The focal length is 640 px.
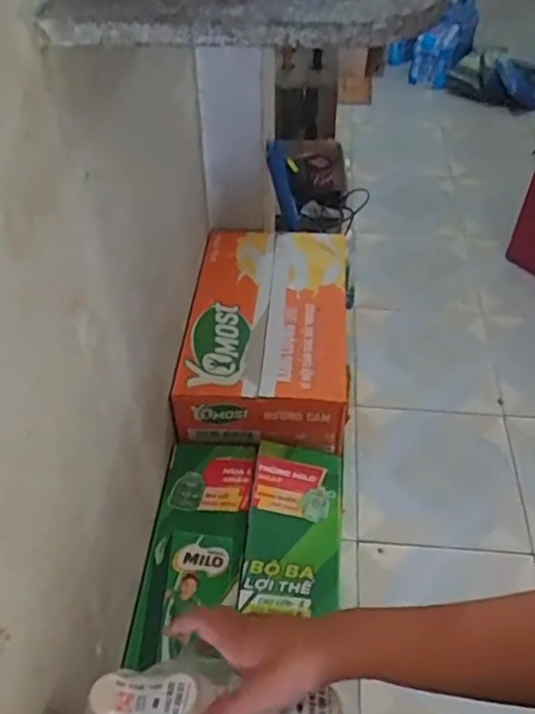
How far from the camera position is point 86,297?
1.941 ft

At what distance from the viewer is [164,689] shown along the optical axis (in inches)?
20.71

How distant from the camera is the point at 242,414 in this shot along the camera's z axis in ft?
3.177

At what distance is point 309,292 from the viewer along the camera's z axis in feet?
3.650

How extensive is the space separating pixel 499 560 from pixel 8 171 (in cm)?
138.5

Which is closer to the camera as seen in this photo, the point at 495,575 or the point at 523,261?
the point at 495,575

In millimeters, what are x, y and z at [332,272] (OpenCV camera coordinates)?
(117, -152, 1151)

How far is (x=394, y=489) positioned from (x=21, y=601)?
4.221 ft

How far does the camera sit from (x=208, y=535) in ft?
2.919

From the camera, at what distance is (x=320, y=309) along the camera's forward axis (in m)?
1.088

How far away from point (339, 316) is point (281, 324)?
0.346 ft

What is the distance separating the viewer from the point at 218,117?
3.616 feet

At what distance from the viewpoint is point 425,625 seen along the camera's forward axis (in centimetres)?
47.9

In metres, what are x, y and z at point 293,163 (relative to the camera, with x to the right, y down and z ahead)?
(0.060, -0.454, 1.499)

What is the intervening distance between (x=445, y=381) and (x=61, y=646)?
55.37 inches

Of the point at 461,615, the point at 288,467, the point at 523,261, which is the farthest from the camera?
the point at 523,261

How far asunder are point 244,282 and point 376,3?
0.692 meters

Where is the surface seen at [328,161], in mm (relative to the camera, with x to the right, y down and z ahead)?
(152, -486, 1589)

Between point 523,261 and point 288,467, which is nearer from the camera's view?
point 288,467

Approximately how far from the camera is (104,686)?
529mm

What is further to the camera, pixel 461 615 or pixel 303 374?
pixel 303 374

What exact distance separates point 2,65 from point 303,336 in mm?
705

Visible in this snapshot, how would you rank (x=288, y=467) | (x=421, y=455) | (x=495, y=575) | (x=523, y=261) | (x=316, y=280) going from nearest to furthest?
(x=288, y=467) < (x=316, y=280) < (x=495, y=575) < (x=421, y=455) < (x=523, y=261)
